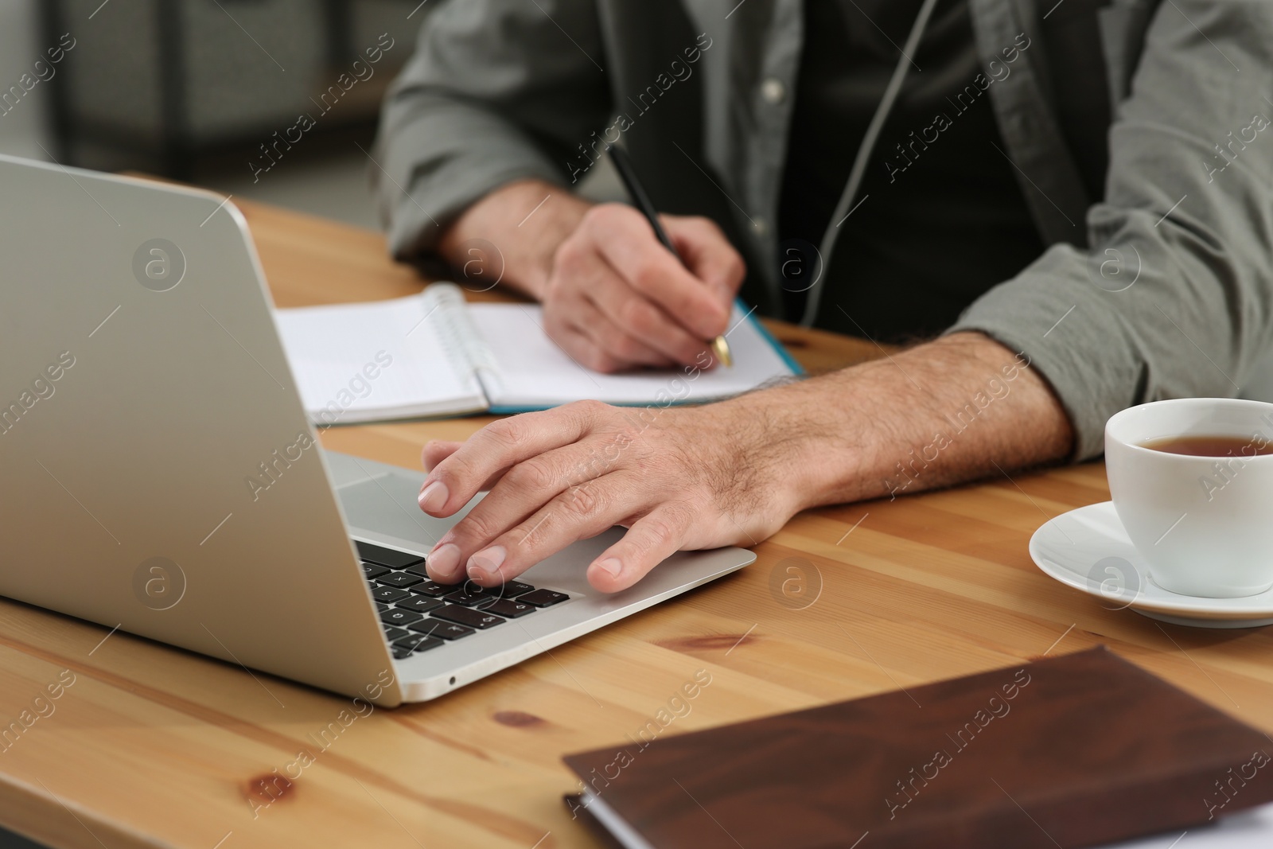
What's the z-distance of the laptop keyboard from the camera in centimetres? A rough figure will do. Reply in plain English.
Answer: 78 cm, roughly.
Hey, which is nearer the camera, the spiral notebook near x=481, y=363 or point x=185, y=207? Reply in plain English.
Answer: Point x=185, y=207 is closer.
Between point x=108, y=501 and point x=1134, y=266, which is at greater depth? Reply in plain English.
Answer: Point x=1134, y=266 sits farther back.
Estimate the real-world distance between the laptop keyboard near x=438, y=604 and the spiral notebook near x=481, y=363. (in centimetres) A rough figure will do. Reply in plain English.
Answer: Best guess: 30 cm.
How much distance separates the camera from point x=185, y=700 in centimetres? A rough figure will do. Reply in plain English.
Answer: Its depth is about 74 cm.
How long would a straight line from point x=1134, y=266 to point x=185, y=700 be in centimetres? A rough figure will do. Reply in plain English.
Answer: Looks like 55 cm.
